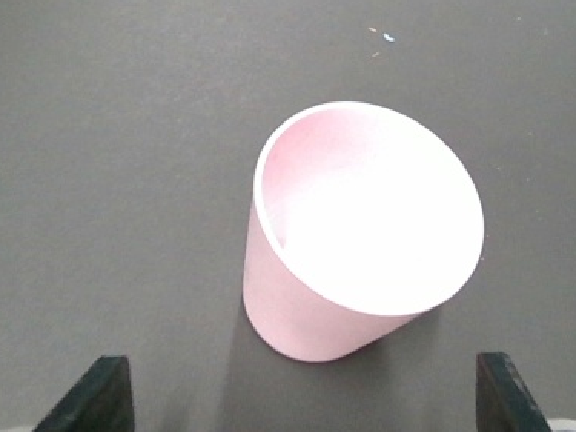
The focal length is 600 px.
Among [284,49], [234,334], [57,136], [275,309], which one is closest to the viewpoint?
[275,309]

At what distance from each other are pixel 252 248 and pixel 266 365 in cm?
5.9

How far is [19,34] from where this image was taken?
0.284m

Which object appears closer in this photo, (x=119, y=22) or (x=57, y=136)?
(x=57, y=136)

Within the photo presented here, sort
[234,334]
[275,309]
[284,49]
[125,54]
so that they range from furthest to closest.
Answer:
[284,49]
[125,54]
[234,334]
[275,309]

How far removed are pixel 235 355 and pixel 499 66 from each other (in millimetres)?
242

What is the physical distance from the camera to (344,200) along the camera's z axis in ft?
0.770

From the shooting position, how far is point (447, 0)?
375 mm

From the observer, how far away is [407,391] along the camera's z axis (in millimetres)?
238

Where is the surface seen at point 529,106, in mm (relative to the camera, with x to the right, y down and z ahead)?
(144, -65, 341)

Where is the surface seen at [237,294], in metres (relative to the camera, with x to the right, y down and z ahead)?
(-0.020, 0.031, 0.244)

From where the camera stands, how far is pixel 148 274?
0.240 m

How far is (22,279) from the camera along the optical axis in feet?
0.751

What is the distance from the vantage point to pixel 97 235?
243 millimetres

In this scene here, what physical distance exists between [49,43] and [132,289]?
0.131 metres

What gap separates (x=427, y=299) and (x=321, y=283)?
0.237 feet

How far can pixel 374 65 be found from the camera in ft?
1.076

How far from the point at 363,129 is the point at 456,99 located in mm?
147

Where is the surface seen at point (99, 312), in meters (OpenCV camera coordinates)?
(-0.069, 0.035, 0.229)

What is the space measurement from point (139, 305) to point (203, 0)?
0.176m

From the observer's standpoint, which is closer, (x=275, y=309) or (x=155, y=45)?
(x=275, y=309)

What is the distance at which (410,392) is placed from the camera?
0.238 metres

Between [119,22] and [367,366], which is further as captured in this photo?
[119,22]
